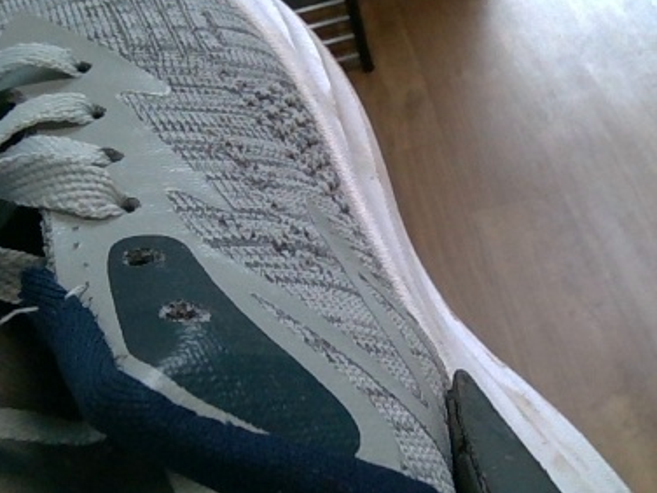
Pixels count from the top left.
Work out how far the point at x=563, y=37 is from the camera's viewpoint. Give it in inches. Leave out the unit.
40.2

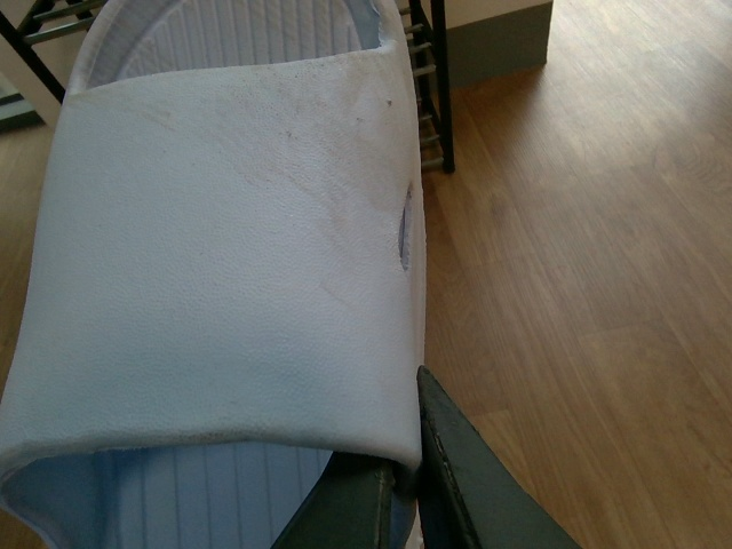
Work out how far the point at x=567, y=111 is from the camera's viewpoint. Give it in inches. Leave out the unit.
31.2

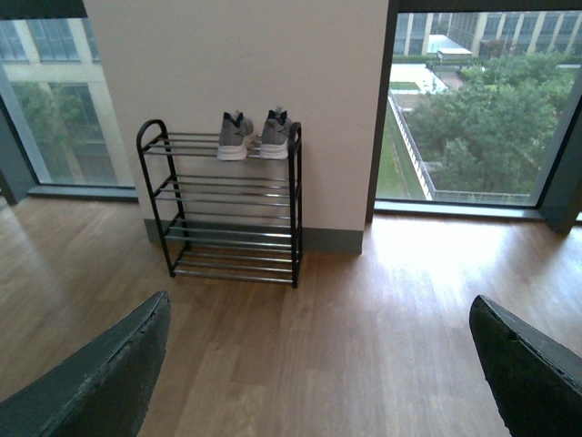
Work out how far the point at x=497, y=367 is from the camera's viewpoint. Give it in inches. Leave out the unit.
3.5

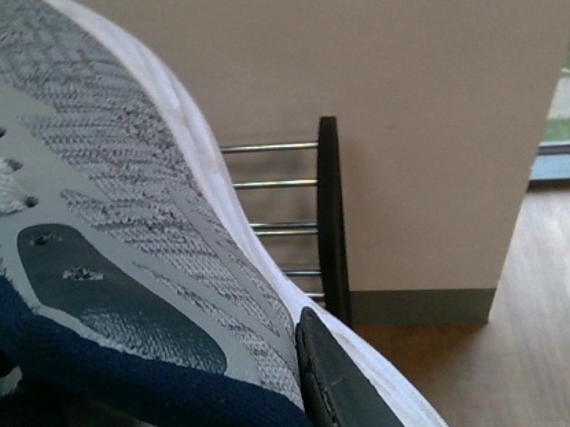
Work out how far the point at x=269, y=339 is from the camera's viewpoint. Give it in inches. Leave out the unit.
3.2

